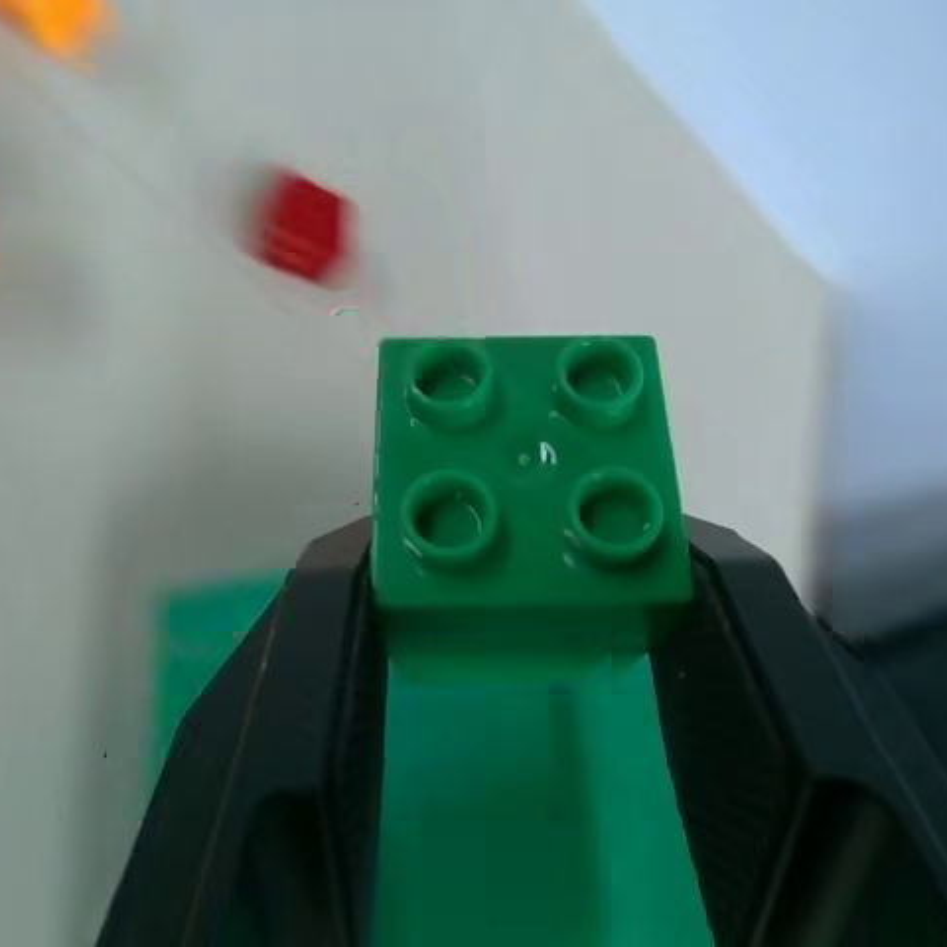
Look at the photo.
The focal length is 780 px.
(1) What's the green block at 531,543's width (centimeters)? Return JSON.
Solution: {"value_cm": 3.0}
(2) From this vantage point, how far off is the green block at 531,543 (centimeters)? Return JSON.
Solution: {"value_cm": 7.6}
